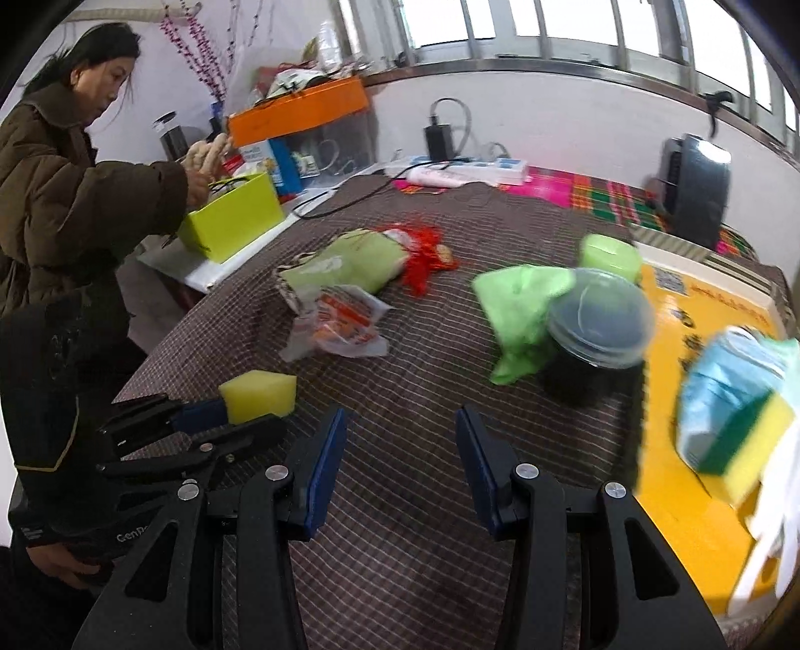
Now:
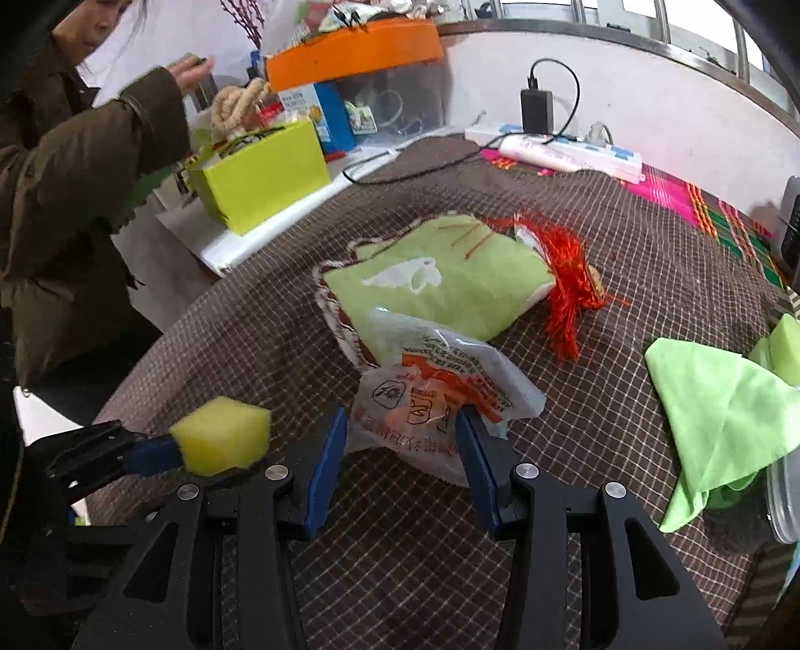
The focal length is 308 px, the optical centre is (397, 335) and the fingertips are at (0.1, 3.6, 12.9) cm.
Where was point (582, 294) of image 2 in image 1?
[433, 261]
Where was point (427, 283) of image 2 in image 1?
[333, 267]
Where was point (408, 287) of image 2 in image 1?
[324, 271]
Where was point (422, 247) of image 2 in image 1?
[335, 250]
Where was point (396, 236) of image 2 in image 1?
[323, 247]
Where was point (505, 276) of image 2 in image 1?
[374, 256]
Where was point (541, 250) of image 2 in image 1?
[407, 240]
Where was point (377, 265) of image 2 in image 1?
[311, 264]
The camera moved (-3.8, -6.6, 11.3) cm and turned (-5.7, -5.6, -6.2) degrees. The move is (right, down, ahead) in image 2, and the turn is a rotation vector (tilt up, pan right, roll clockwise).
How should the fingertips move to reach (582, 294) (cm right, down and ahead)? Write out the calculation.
In image 1: (433, 261)
Lens distortion: too large to triangulate
Depth ~ 15.0 cm
Right of the camera ~ 10.4 cm
Down from the camera ~ -2.3 cm
From the fingertips = (right, down, depth) - fingertips = (10.4, -2.3, 15.0) - (0.1, 3.6, 12.9) = (10.3, -5.9, 2.1) cm
Between the fingers? no
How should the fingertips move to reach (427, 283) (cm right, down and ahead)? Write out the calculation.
In image 1: (333, 267)
Lens distortion: too large to triangulate
Depth ~ 15.2 cm
Right of the camera = (x - centre x) * depth / focal length = (427 - 397) * 15.2 / 308 = 1.5 cm
Down from the camera = (y - centre y) * depth / focal length = (283 - 335) * 15.2 / 308 = -2.6 cm
From the fingertips = (right, down, depth) - fingertips = (1.5, -2.6, 15.2) - (0.1, 3.6, 12.9) = (1.4, -6.2, 2.3) cm
Between the fingers? no
